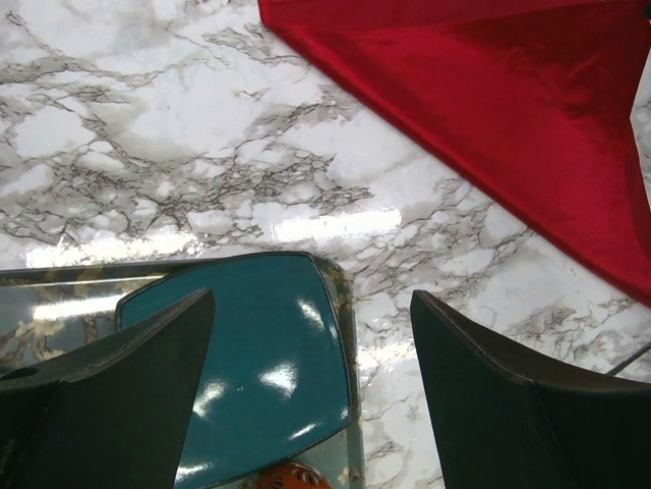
How far away does pixel column 545, row 229 sit from the point where this was shot in centimetres? Round it. Answer in JSON.
=> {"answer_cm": 49}
Find the distance between pixel column 519, row 468 and the camera. I need it in centimetres. Round it. Answer in JSON.
=> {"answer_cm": 7}
Of pixel column 282, row 16 and pixel column 71, row 273, which lies nearer to the camera? Answer in JSON.
=> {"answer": "pixel column 71, row 273"}
Would you say pixel column 392, row 385 lies more than 20 cm from where the camera is? Answer in JSON.
=> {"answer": true}
